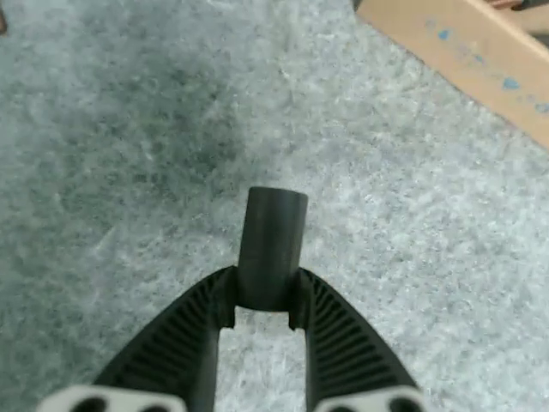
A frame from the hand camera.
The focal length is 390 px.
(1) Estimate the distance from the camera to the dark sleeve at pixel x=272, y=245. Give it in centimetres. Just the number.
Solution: 12.2
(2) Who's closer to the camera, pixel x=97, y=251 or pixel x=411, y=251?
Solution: pixel x=97, y=251
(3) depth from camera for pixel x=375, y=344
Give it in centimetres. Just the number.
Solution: 9.1
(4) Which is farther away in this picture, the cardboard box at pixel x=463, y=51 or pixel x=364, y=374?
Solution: cardboard box at pixel x=463, y=51
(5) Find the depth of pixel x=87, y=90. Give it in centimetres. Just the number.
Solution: 18.6
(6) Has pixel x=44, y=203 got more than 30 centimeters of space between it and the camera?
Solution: no
